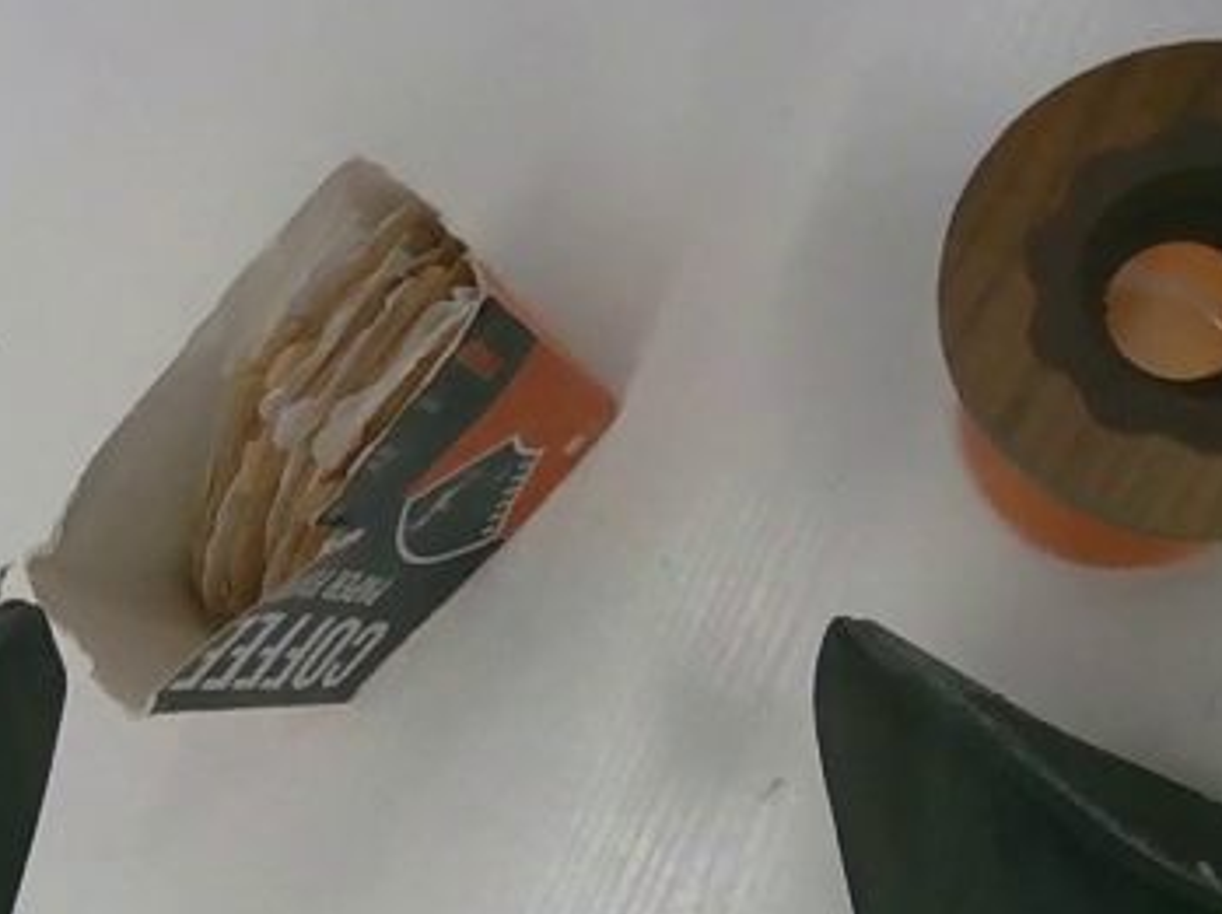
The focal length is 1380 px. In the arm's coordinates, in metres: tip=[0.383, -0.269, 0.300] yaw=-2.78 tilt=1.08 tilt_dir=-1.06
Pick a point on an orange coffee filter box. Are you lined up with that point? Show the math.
Orange coffee filter box: at (369, 414)
Where the gripper would land if lowered straight down: (731, 683)
Gap right in the picture ≈ -0.073 m
Gap up in the picture ≈ 0.064 m
Picture right, in the arm's axes = (cos(yaw), sin(yaw)) = (cos(-2.78), sin(-2.78)) = (-0.935, -0.354)
Picture up, in the arm's axes = (-sin(yaw), cos(yaw)) = (0.354, -0.935)
Move = gap right × picture right + gap up × picture up = -0.073 × (-0.935, -0.354) + 0.064 × (0.354, -0.935) = (0.091, -0.034) m
New position = tip + move = (0.383, -0.269) + (0.091, -0.034) = (0.474, -0.303) m
Distance to move = √(0.091² + (-0.034)²) = 0.097 m
Lined up (within 0.02 m)? 0.097 ≥ 0.02, so no
